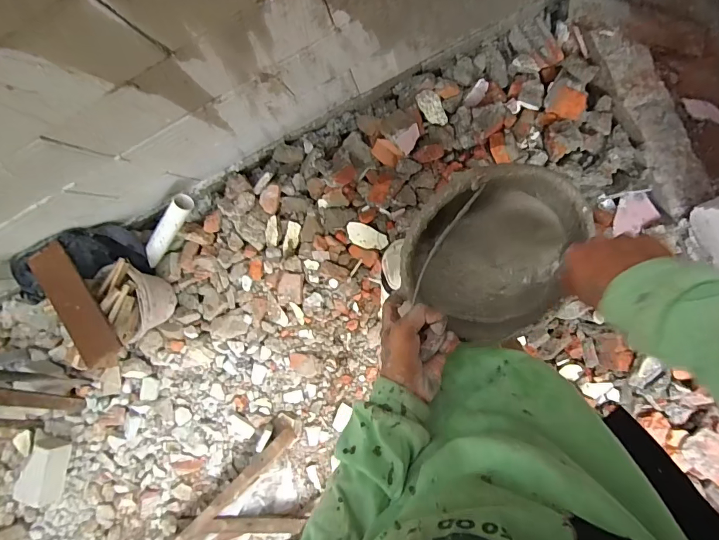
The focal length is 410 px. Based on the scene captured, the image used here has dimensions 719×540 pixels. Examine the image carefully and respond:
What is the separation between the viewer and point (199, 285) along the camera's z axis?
1.44m

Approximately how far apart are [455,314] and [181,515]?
1399mm

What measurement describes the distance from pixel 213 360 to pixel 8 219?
69.9 centimetres

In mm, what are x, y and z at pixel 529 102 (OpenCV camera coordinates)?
(520, -514, 1263)

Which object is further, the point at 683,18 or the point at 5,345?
the point at 5,345

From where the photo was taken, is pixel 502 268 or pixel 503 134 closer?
pixel 502 268

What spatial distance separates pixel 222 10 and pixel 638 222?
48.76 inches

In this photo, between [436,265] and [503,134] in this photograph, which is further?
[503,134]

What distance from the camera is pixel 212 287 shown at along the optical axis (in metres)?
1.43

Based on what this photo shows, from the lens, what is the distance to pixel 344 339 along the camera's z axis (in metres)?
1.37

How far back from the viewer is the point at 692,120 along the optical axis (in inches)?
47.49

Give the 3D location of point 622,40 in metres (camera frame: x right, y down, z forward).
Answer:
(0.748, -0.653, 1.169)

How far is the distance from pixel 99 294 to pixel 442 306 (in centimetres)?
109.9

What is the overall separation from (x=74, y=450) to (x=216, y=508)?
566 mm

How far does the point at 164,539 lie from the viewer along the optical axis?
4.714ft

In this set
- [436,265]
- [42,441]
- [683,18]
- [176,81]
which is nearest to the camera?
[436,265]

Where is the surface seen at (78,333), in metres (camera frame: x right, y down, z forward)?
(-0.800, 0.181, 1.176)

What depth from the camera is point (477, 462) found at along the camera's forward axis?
367 mm

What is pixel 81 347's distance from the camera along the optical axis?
1173 millimetres

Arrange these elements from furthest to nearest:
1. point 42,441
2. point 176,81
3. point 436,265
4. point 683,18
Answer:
point 42,441 > point 683,18 > point 176,81 > point 436,265

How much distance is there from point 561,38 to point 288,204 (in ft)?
3.29

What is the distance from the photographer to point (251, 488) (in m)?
1.39

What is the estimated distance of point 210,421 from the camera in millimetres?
1435
